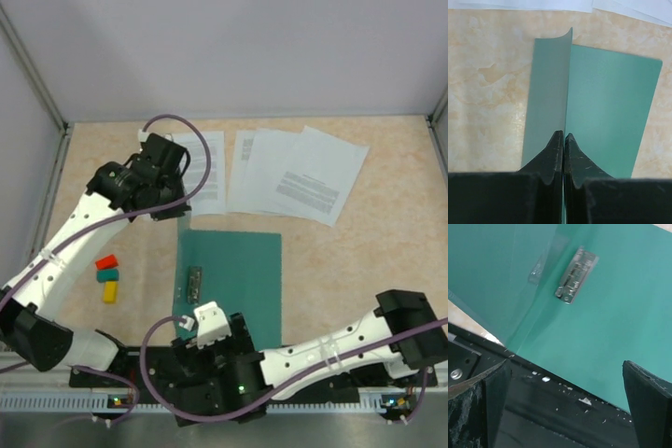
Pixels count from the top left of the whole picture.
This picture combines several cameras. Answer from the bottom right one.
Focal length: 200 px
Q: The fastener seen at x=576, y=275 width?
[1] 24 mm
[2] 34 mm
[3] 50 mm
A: 2
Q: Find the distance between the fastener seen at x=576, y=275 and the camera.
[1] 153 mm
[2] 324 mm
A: 2
